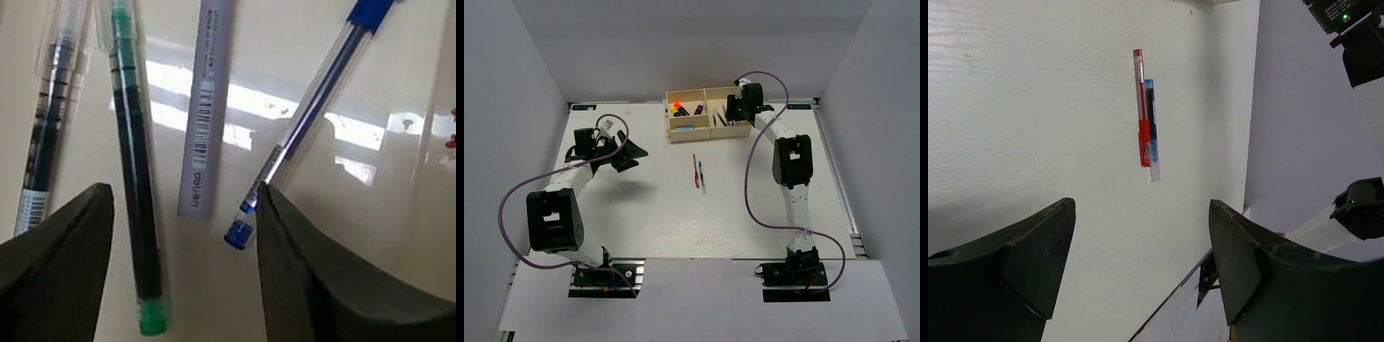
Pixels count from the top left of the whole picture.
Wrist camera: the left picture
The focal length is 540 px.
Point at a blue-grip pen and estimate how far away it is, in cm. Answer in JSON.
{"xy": [371, 19], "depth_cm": 17.6}
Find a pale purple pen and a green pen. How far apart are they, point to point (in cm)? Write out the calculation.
Pale purple pen: pixel (209, 76), depth ~ 18.6 cm
Green pen: pixel (132, 186), depth ~ 18.8 cm
Offset across the image ~ 4.6 cm
Depth offset = 18.8 - 18.6 = 0.2 cm
Total distance = sqrt(offset across the image**2 + depth offset**2) = sqrt(4.6**2 + 0.2**2) = 4.6 cm
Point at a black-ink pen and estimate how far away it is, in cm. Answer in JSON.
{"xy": [47, 137], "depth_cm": 19.3}
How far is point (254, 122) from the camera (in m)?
0.187
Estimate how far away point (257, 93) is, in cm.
18.7
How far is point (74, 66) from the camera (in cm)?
19.7
